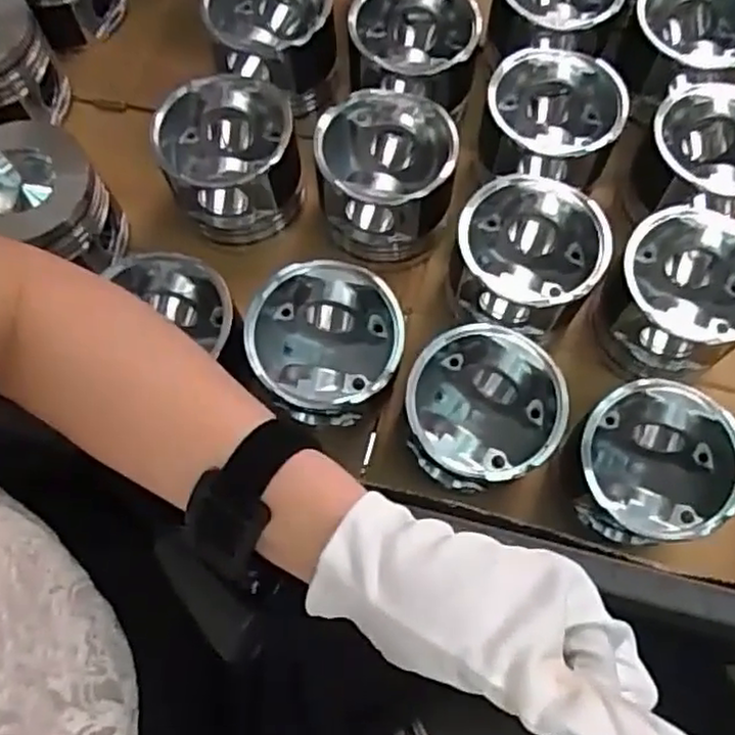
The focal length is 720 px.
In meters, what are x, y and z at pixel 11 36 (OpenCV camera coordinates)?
(-0.317, -0.294, 0.663)

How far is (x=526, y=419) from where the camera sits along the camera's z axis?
53.9 centimetres

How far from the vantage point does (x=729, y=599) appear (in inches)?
15.24

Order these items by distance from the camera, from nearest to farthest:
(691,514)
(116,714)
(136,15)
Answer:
(116,714)
(691,514)
(136,15)

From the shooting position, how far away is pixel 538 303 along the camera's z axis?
1.725ft

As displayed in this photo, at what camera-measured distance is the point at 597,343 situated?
600mm

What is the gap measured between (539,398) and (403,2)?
1.258ft

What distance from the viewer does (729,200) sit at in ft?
1.885

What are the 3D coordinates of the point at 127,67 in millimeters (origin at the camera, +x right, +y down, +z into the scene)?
(-262, -326, 810)

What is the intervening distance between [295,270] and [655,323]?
10.44 inches

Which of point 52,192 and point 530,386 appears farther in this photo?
point 52,192

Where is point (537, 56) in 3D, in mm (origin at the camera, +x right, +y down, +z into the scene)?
(143, -259, 618)

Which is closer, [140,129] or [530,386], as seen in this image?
[530,386]

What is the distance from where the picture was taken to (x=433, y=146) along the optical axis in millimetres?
614

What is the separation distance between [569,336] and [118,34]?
59.2 cm

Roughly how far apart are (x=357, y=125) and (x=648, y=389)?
31.6 cm

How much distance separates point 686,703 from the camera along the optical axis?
655 mm

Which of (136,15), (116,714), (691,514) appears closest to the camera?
(116,714)

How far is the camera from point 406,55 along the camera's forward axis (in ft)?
2.041

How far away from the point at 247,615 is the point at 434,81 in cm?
48.5

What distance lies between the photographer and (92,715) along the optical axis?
0.312m

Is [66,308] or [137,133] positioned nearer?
[66,308]

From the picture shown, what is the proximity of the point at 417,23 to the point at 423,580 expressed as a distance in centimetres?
57.0
